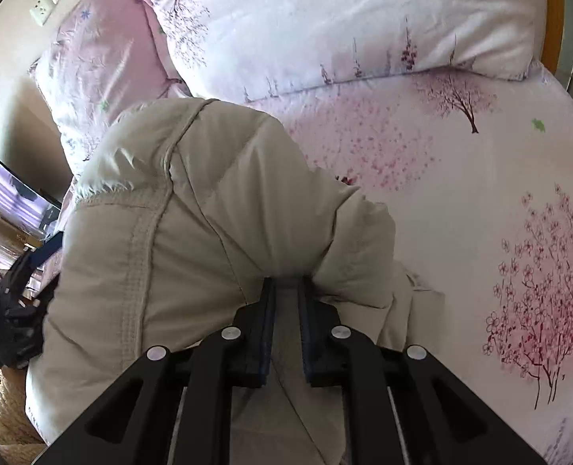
**From the camera's viewpoint, is pixel x=171, y=232 closer in than pixel x=379, y=48? Yes or no?**
Yes

**From the camera's viewpoint, is pixel x=347, y=274 closer in than pixel x=446, y=158? Yes or no?**
Yes

**From the camera's viewpoint, is pixel x=311, y=131 closer in than pixel x=145, y=215? Yes or no?**
No

**What's the camera depth reading for pixel x=129, y=92, in m?**
0.314 m

**dist pixel x=129, y=92 to pixel x=311, y=131, in m?**
0.342 m

**So how far is pixel x=379, y=48 from pixel x=171, y=232, in m?**
0.258 m

**What's the as-the-crow-flies distance from pixel x=145, y=215 to pixel x=347, y=274, in m?**
0.108 m

